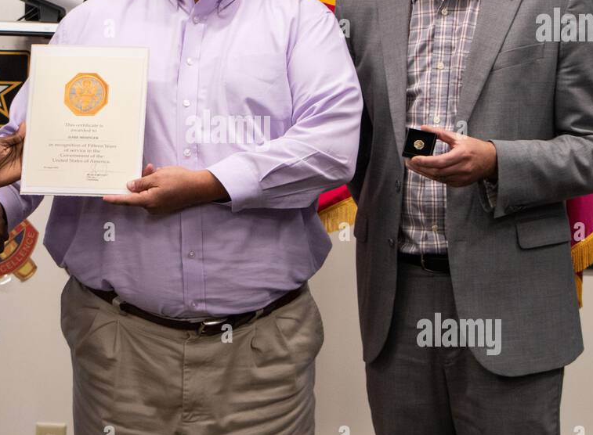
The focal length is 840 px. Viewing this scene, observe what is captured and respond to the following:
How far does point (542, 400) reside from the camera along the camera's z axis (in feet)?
6.65

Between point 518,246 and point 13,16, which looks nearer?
point 518,246

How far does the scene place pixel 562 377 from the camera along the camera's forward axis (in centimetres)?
208

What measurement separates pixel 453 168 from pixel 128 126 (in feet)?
2.31

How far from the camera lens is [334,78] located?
6.08 ft

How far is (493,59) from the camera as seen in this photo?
197cm

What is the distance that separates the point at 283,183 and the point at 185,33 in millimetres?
434

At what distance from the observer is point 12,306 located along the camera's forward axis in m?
3.20

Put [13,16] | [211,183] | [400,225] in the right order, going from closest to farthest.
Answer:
[211,183] → [400,225] → [13,16]

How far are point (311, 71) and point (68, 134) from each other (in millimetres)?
548

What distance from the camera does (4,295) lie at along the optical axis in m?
3.19

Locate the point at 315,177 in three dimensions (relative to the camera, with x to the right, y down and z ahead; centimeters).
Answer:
(4, -9, 180)

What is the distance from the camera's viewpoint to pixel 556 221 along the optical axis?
6.77 feet

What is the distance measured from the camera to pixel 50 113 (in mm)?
1806

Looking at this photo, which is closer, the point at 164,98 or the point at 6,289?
the point at 164,98

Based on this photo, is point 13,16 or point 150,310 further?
point 13,16

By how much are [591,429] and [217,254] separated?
2.20 meters

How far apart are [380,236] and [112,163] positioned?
2.26ft

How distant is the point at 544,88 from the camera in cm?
200

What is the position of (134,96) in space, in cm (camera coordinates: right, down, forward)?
(-35, -26, 179)

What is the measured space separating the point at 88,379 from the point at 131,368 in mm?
131

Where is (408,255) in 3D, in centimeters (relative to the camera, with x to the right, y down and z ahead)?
(27, 9, 207)

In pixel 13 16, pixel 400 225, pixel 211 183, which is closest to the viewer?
pixel 211 183
